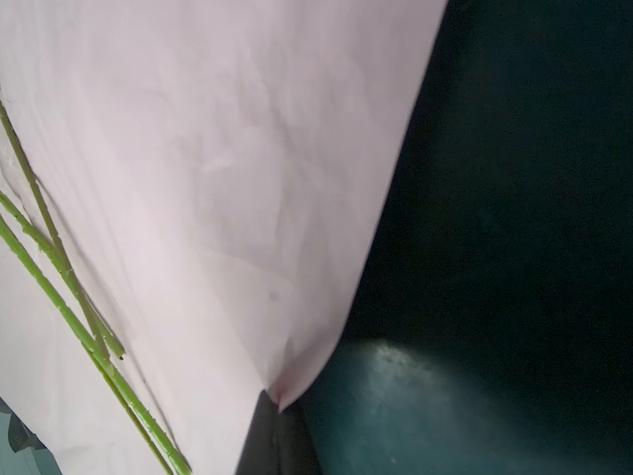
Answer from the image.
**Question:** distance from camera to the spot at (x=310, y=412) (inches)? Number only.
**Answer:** 4.9

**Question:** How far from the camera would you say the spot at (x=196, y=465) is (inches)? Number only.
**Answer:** 7.6

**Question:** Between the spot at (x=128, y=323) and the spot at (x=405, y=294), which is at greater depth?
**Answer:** spot at (x=128, y=323)

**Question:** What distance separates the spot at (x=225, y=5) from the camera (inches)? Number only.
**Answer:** 3.0

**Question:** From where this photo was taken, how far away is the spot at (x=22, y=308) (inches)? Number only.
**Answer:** 10.9

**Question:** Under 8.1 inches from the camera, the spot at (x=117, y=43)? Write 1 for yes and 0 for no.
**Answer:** 1

